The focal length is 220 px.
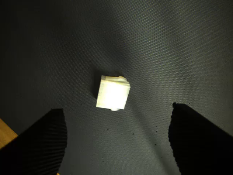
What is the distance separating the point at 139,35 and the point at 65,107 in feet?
0.289

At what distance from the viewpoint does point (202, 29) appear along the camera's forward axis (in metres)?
0.179

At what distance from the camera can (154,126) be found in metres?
0.216

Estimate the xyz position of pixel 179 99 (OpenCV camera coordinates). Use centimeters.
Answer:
(5.7, 1.1, 20.5)

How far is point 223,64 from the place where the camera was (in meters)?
0.194

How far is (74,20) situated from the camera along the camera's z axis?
0.166 metres

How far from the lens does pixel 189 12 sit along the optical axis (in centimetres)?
17.2

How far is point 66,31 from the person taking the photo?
169 millimetres

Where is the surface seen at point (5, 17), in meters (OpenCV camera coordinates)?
(-0.079, -0.050, 0.161)

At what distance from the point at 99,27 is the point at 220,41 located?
9.9cm

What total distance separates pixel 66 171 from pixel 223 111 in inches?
6.52

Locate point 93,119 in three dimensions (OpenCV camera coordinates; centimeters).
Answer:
(-2.1, 2.9, 20.5)

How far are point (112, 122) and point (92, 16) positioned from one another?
0.096m

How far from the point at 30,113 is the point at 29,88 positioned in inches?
0.93

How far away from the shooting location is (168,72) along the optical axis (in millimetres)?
193

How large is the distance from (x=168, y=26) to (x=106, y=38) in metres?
0.049

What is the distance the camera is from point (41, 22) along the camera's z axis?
0.540 feet

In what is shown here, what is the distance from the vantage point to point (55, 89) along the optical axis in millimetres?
189
